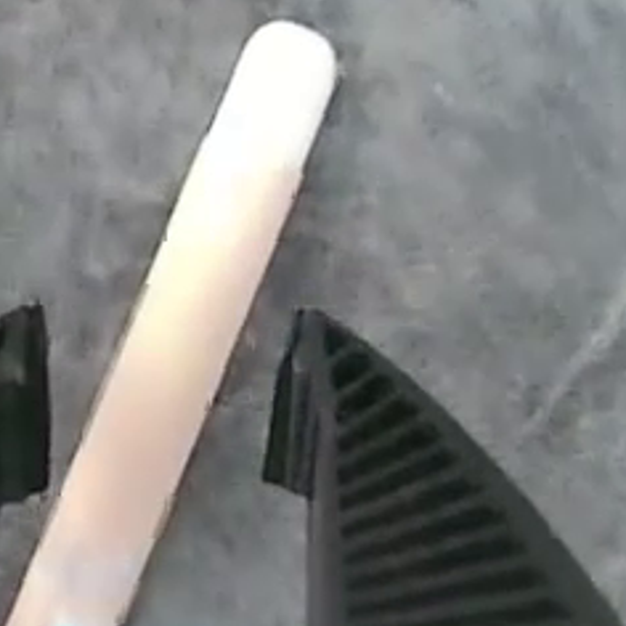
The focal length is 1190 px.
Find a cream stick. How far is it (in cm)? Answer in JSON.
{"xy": [205, 266], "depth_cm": 13.9}
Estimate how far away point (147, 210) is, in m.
0.15
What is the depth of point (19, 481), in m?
0.12
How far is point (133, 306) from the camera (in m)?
0.15
